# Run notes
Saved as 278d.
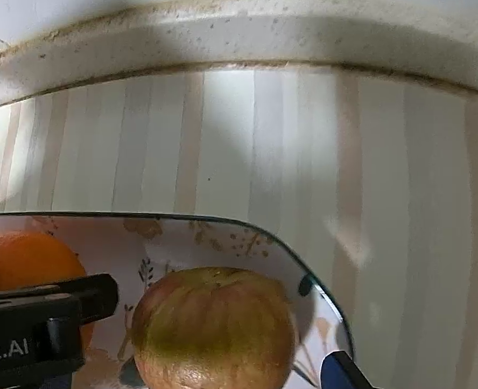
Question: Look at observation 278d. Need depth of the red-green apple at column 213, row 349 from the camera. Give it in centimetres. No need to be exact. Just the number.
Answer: 9

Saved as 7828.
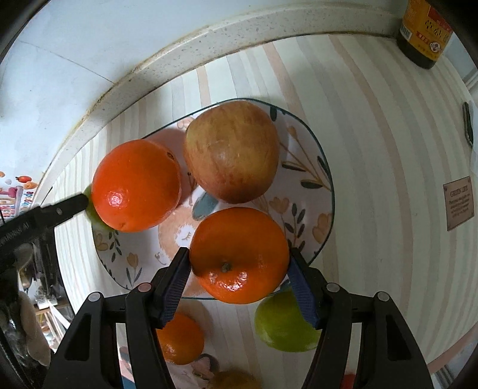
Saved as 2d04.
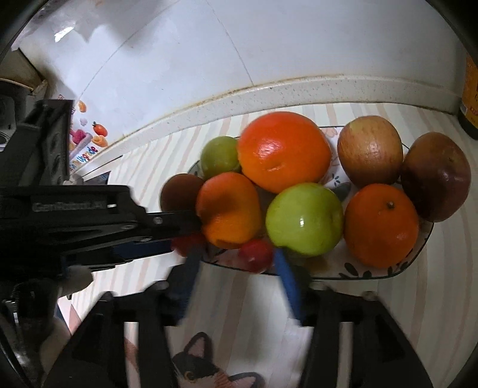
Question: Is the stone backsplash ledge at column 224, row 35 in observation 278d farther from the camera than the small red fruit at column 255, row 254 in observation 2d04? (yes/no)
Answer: Yes

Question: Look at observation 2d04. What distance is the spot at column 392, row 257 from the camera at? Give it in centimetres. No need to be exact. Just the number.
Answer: 8

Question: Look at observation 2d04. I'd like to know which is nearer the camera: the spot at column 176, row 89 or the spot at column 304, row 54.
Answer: spot at column 304, row 54

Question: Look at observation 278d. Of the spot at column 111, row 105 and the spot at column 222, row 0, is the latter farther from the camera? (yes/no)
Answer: No

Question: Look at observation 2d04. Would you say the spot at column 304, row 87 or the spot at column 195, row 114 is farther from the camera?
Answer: spot at column 195, row 114

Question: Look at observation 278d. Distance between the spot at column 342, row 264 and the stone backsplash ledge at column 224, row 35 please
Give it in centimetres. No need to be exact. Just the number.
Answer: 13

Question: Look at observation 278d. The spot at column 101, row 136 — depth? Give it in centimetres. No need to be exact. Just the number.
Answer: 18

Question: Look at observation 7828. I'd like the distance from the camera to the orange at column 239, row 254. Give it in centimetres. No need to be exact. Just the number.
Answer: 9

